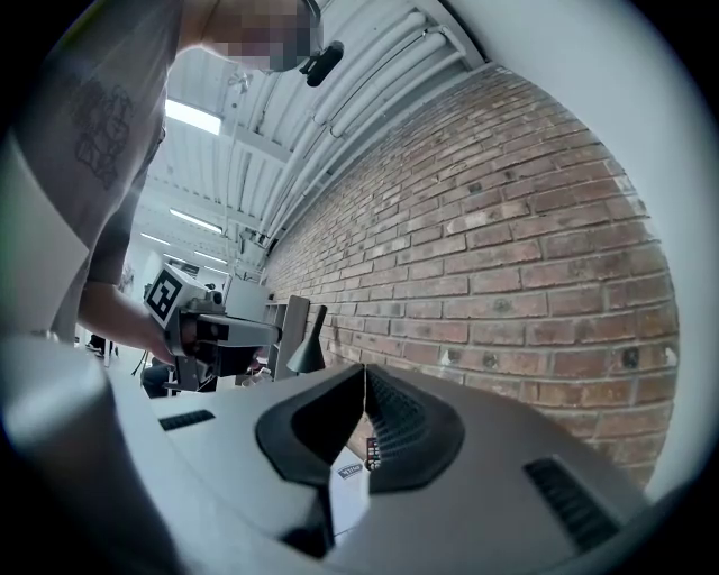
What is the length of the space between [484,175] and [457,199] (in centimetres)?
11.5

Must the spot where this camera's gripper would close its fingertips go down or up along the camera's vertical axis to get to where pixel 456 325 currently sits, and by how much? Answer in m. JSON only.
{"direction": "down", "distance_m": 0.052}

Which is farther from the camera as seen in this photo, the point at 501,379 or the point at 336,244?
the point at 336,244

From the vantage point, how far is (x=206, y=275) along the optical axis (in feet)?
14.268

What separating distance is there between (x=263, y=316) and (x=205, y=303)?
6.894ft

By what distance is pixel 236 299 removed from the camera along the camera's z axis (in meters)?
1.783

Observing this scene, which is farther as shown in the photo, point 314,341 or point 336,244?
point 336,244

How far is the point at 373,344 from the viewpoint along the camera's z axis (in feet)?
1.837

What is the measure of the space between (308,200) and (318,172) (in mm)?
567

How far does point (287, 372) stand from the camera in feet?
2.954

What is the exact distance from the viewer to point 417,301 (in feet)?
1.581

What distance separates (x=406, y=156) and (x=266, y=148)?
1652 mm

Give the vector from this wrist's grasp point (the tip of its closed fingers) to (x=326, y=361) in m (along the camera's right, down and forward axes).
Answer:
(-0.163, 0.318, 0.637)

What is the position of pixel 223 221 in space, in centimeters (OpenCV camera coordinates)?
(-313.1, -134.8, 306.5)

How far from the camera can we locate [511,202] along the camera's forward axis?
327 mm

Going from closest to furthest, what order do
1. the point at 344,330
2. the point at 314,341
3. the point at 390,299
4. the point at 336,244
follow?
the point at 390,299 < the point at 314,341 < the point at 344,330 < the point at 336,244

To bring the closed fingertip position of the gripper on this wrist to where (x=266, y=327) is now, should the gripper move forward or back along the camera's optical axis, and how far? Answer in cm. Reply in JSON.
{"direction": "forward", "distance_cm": 8.6}

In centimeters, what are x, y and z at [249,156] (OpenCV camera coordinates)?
(-145.8, -162.1, 166.2)

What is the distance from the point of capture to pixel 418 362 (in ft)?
1.376

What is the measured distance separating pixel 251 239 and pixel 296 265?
113.86 inches

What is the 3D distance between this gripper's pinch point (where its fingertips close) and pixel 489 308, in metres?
0.364

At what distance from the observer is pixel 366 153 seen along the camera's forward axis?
1139 mm

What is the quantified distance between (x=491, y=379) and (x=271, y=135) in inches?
97.75

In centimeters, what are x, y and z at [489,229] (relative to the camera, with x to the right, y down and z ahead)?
(32.3, -13.4, 36.7)

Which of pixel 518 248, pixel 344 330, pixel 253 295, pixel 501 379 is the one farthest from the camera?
pixel 253 295

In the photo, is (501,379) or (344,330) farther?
(344,330)

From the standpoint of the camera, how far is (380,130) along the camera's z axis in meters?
1.039
